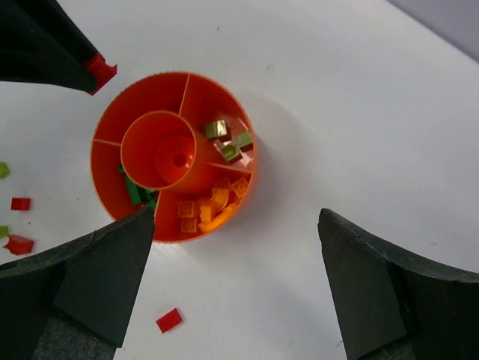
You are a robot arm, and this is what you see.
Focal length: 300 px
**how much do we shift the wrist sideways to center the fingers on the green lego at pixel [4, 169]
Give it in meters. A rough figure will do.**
Should be 0.30 m to the left.

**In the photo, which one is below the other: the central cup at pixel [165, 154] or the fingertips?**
In the photo, the fingertips are below the central cup at pixel [165, 154].

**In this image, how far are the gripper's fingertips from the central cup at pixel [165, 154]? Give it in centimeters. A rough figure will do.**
That's about 16 cm.

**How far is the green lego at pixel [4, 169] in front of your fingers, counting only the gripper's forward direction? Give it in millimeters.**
Still 163 mm.

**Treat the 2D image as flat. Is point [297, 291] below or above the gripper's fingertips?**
In the 2D image, point [297, 291] is below the gripper's fingertips.

